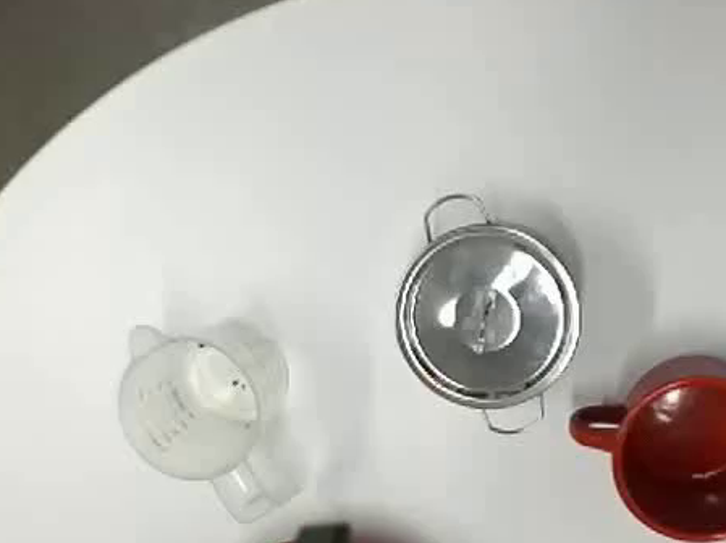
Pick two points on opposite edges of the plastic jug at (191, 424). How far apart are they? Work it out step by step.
Actual size ≈ 8.3 cm
Edges: (123, 431), (273, 416)
Size in the image = √((273 − 123)² + (431 − 416)²) = 151 px
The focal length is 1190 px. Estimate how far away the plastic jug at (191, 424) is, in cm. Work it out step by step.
Depth = focal length × actual size / size in the image = 1190 × 8.3 / 151 = 65.4 cm
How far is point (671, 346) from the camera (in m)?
0.689
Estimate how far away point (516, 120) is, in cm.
66.6
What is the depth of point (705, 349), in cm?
68.7
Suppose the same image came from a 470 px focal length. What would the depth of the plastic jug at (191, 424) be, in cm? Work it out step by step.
Depth = focal length × actual size / size in the image = 470 × 8.3 / 151 = 25.8 cm
